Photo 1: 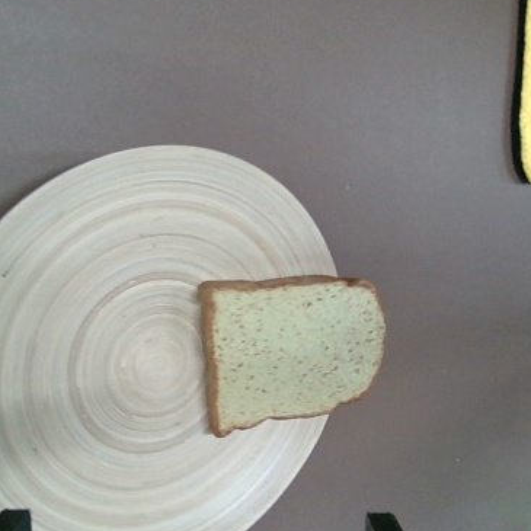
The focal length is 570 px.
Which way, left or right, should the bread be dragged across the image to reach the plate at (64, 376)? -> left
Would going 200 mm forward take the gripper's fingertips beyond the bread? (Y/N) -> N
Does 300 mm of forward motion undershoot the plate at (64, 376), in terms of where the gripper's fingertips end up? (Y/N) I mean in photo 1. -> N
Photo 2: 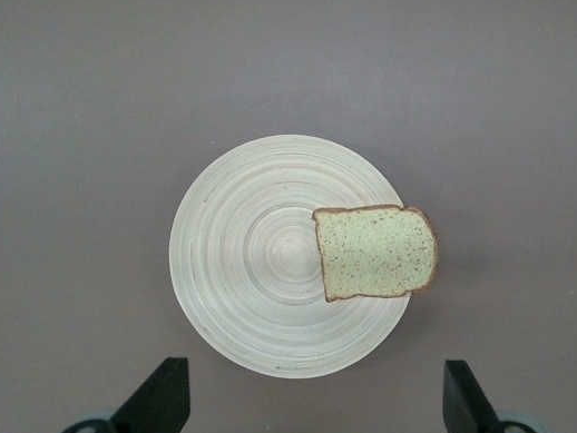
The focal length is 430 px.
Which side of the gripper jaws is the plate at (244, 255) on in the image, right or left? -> left
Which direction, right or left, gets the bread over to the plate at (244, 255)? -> left
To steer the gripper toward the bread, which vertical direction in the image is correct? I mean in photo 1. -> up
